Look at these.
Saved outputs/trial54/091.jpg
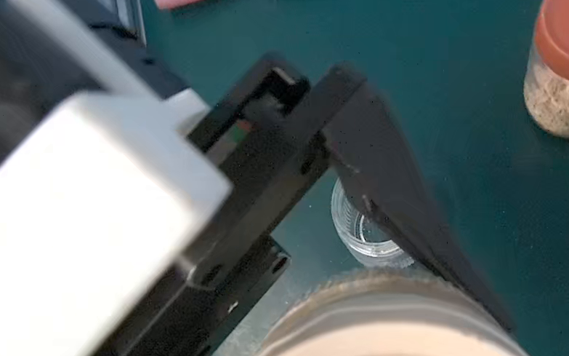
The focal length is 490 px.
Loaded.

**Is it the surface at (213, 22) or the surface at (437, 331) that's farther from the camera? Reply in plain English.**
It would be the surface at (213, 22).

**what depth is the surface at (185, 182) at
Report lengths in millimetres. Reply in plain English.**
Roughly 69 millimeters.

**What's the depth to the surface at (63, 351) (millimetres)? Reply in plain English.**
It's roughly 63 millimeters from the lens.

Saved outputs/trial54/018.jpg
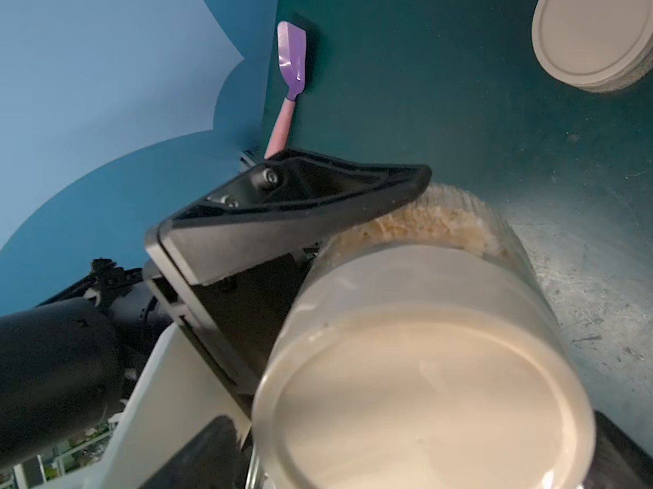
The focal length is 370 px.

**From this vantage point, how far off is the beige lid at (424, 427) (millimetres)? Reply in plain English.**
Estimated at 85 millimeters.

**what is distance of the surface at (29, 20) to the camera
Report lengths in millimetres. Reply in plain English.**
511 millimeters from the camera.

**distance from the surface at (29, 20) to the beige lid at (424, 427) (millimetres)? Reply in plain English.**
That's roughly 639 millimeters.

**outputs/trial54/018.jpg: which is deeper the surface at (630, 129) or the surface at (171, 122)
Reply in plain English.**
The surface at (171, 122).

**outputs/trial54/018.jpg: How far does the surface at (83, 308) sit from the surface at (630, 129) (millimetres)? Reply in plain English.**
I'd say 384 millimeters.

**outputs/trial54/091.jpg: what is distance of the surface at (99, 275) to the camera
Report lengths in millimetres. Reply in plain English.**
Its depth is about 64 millimeters.

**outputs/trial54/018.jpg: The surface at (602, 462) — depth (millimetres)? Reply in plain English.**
Depth: 75 millimeters.

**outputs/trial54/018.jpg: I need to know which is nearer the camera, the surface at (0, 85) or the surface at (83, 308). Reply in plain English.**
The surface at (83, 308) is the nearer one.

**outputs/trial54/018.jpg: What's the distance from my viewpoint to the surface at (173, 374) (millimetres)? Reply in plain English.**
130 millimeters, roughly.

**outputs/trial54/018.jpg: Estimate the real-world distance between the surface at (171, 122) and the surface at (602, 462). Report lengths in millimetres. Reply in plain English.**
Somewhere around 709 millimeters.

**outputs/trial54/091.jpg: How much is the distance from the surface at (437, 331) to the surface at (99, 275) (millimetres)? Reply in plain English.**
49 millimeters

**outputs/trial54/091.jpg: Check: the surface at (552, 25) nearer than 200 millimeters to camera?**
Nope.

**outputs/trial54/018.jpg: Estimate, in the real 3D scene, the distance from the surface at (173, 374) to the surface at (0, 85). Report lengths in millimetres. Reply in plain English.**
Approximately 585 millimeters.

